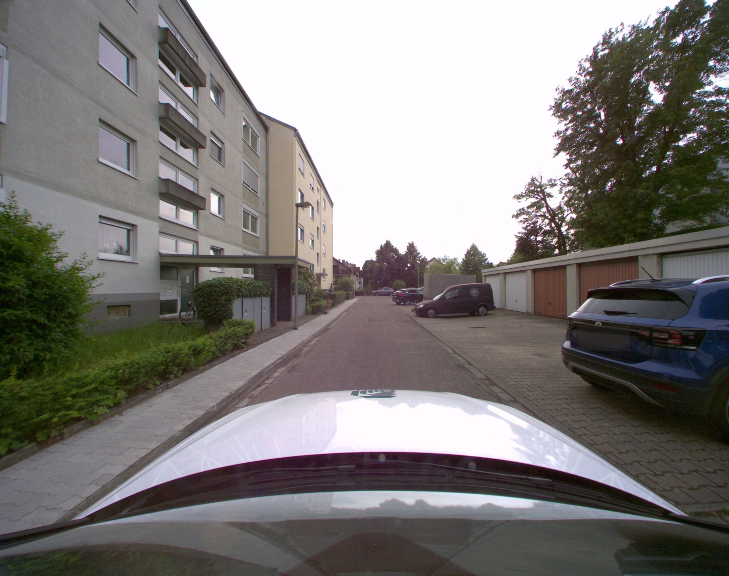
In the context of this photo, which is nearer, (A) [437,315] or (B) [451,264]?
(A) [437,315]

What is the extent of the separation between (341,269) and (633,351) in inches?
2634

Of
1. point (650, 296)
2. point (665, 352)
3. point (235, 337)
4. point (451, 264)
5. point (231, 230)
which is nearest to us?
point (665, 352)

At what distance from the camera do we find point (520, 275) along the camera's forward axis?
1493 cm

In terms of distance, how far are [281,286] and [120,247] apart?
538cm

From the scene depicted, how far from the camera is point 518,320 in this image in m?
11.6

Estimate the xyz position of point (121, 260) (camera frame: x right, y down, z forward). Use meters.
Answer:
(-7.80, -0.81, 8.59)

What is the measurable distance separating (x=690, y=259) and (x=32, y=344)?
1289cm

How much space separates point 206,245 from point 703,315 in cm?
1511

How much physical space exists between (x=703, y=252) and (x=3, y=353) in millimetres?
12971

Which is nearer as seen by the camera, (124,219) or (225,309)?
(225,309)

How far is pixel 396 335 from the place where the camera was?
28.0ft

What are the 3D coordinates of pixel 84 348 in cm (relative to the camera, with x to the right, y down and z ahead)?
(-410, 87, 392)

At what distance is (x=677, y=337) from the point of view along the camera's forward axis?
2.61 metres

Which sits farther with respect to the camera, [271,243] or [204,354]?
[271,243]

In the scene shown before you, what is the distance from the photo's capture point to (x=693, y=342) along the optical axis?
2.51m

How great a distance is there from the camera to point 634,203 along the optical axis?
19953mm

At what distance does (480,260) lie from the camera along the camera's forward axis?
5315 cm

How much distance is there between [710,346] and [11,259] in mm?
7269

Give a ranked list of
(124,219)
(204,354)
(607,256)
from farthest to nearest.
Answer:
(607,256), (124,219), (204,354)

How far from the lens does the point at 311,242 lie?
85.9 feet

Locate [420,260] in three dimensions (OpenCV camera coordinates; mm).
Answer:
(10421, -5141, 55342)

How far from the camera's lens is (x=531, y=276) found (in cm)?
1364
